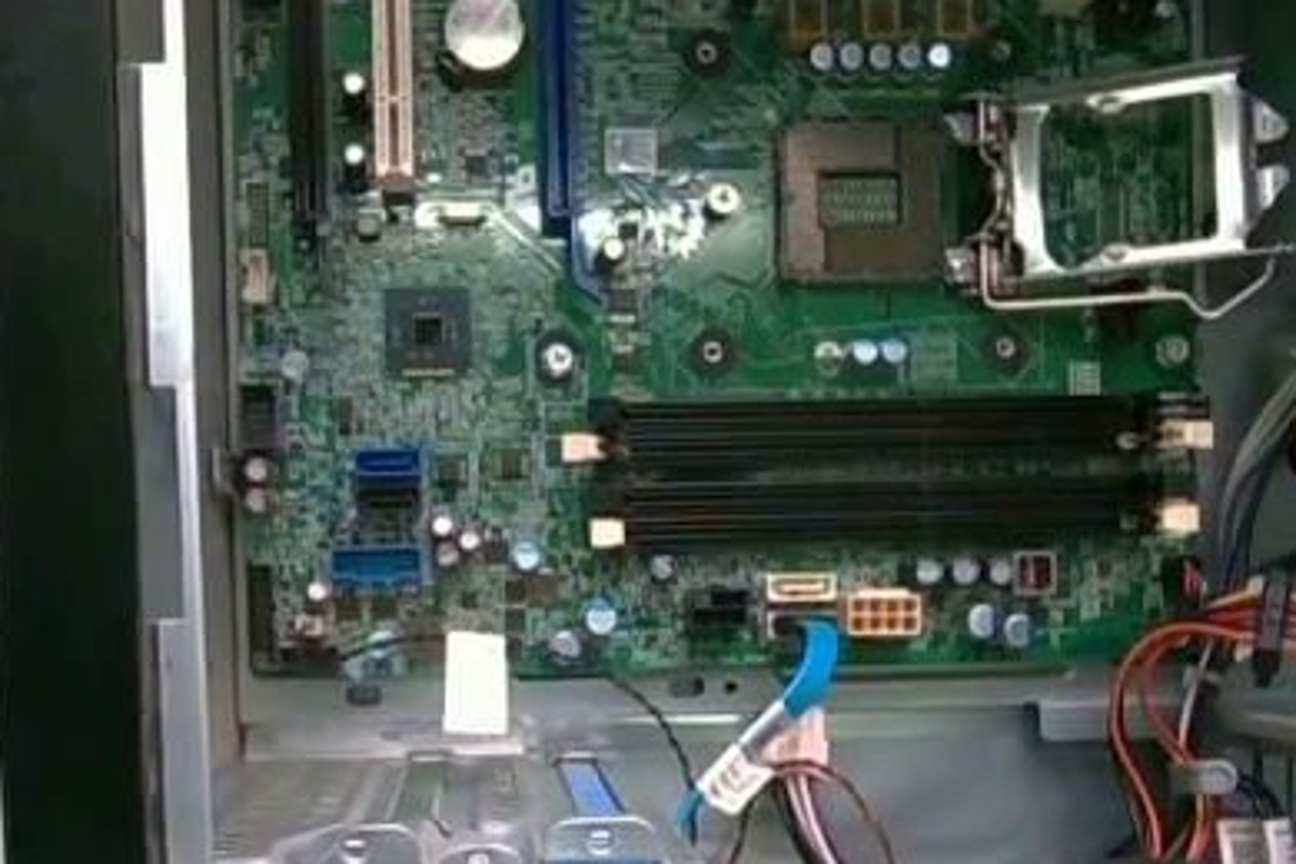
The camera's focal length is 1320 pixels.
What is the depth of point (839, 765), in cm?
34.5
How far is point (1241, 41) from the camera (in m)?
0.32
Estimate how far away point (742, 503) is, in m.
0.33
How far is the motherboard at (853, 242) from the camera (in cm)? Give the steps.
Actual size ≈ 24.0 cm
Opposite edges: (237, 242), (1234, 242)
Size in pixels = 1234 - 237 = 997 px
Depth = focal length · actual size / size in pixels = 1320 · 24.0 / 997 = 31.8 cm
